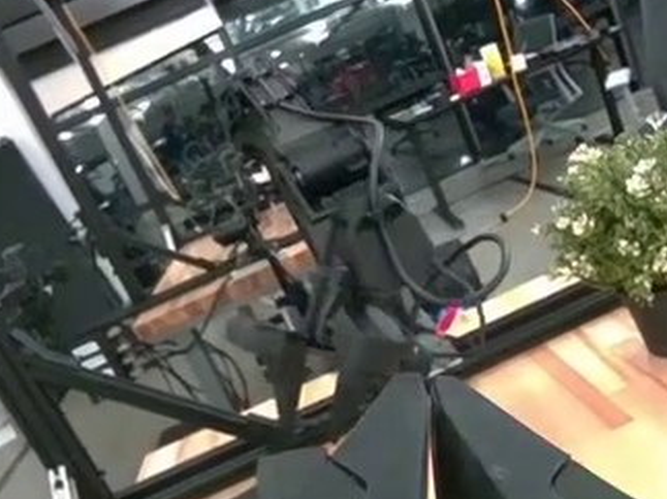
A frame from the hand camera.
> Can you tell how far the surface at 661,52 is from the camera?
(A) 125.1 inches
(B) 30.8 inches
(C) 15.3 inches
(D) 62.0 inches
A
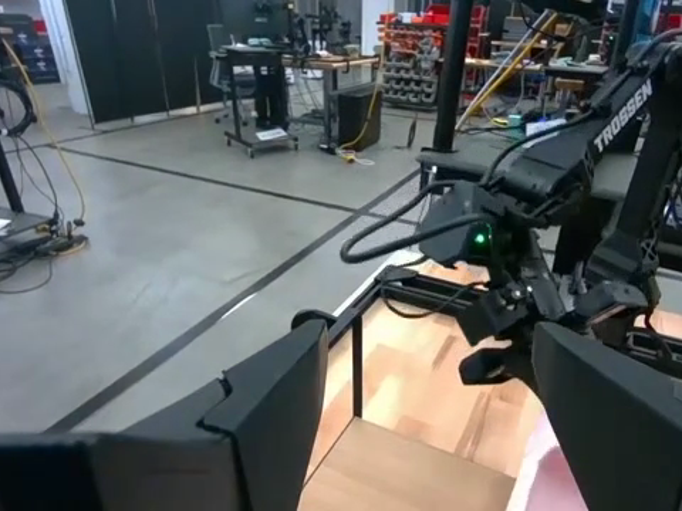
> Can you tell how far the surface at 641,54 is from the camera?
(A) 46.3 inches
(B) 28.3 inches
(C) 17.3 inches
C
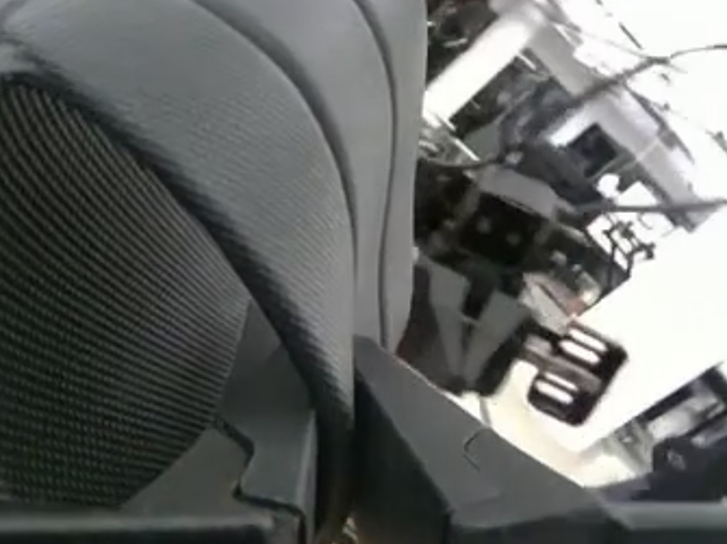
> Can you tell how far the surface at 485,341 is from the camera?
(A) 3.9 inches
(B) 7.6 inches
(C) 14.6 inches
C
